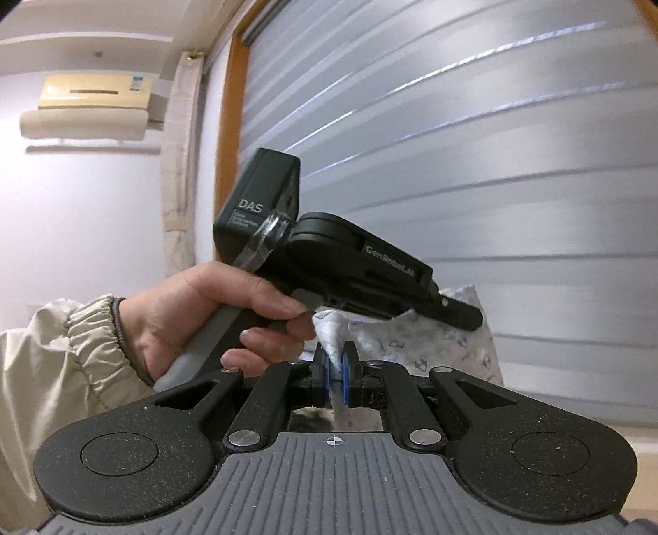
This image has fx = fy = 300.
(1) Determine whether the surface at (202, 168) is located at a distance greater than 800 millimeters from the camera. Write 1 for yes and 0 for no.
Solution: 1
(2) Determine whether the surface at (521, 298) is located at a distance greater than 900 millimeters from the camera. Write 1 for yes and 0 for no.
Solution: 0
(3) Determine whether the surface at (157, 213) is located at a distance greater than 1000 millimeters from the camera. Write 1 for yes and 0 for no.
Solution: 1
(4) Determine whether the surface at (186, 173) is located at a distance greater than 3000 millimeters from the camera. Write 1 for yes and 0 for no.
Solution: 0
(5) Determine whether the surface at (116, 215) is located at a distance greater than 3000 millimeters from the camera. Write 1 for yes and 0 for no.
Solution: 0
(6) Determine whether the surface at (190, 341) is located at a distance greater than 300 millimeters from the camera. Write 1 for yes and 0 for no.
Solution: 0
